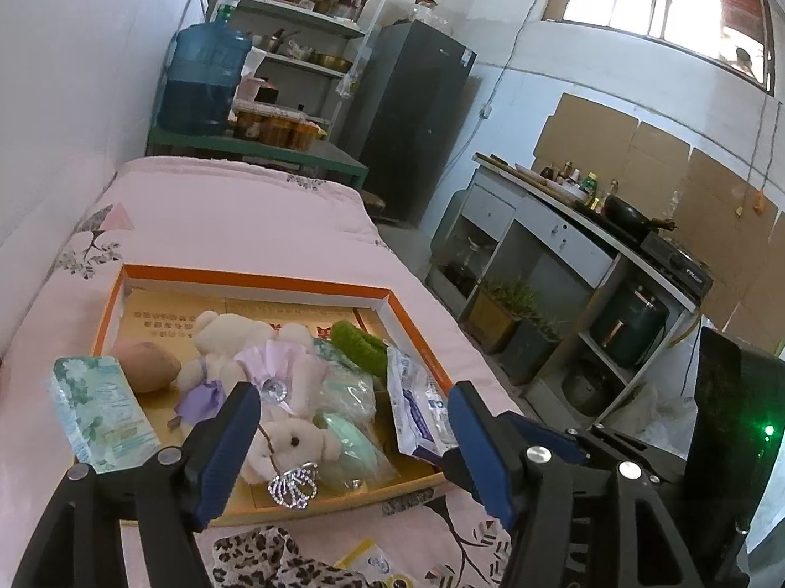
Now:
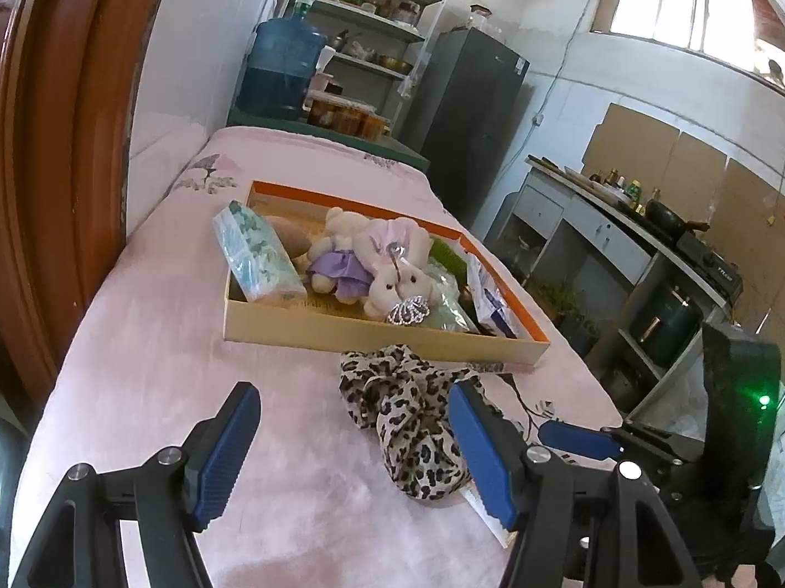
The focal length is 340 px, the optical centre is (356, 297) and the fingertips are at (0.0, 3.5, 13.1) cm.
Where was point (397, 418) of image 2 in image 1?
out of view
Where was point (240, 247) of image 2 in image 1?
[73, 428]
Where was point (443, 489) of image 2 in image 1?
out of view
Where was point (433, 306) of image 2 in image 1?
[331, 462]
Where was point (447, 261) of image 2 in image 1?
[361, 358]
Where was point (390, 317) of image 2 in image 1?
[271, 489]
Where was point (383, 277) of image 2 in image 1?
[255, 441]
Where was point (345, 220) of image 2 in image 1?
[218, 331]
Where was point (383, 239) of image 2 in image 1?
[258, 372]
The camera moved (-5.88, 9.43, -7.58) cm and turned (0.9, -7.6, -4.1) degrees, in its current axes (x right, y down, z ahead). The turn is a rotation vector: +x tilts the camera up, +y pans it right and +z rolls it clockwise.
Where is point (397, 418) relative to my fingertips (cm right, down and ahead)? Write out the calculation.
In image 1: out of view, so can't triangulate
Estimated depth ≈ 16.0 cm
Right of the camera ≈ 2.0 cm
Down from the camera ≈ 6.0 cm
Offset = (right, down, depth) - fingertips = (2.0, 6.0, 16.0) - (0.0, 3.5, 13.1) = (2.0, 2.5, 2.9) cm
Between the fingers? no
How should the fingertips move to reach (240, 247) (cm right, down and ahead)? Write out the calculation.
In image 1: (73, 428)
Lens distortion: too large to triangulate
Estimated depth ≈ 21.6 cm
Right of the camera ≈ -7.7 cm
Down from the camera ≈ -3.3 cm
Offset = (right, down, depth) - fingertips = (-7.7, -3.3, 21.6) - (0.0, 3.5, 13.1) = (-7.7, -6.8, 8.5) cm
Between the fingers? no
